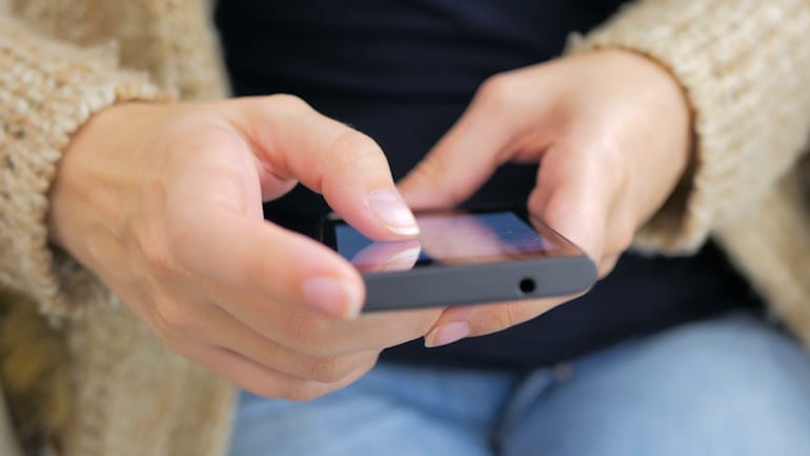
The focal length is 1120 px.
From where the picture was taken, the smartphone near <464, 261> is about 0.292 meters away.
